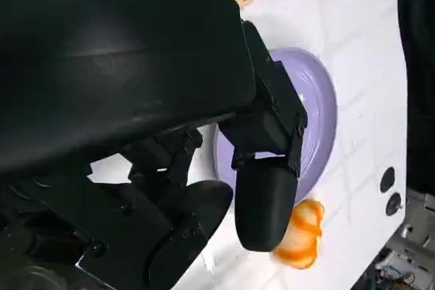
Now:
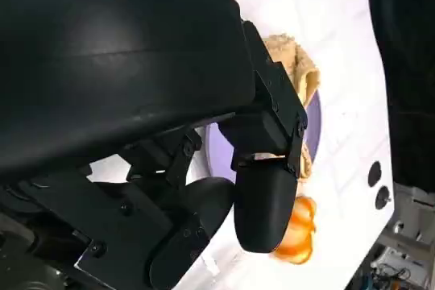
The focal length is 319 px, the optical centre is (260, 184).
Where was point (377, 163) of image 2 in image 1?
[391, 169]
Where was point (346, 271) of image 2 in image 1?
[350, 276]
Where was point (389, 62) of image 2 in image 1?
[413, 63]
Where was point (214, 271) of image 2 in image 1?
[214, 272]
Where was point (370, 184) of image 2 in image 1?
[382, 190]
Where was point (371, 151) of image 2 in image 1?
[386, 157]
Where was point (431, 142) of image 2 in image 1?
out of view
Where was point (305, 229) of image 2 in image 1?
[311, 234]
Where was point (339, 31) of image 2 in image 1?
[363, 29]
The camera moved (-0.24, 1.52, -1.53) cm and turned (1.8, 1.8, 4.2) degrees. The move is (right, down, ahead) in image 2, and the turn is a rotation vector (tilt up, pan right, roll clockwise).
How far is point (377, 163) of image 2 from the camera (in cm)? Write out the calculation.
Same point in image 1: (391, 169)
Lens distortion: small
Corrected for the turn = (391, 169) rotated by (-1.8, -1.8, -4.2) degrees = (378, 170)
Parallax in y = 170 − 163 = 7 px, too small to triangulate
Depth ≈ 68.4 cm
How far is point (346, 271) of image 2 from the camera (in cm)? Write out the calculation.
Same point in image 1: (350, 276)
Lens distortion: small
Corrected for the turn = (350, 276) rotated by (-1.8, -1.8, -4.2) degrees = (347, 280)
Parallax in y = 280 − 271 = 9 px, too small to triangulate
Depth ≈ 70.4 cm
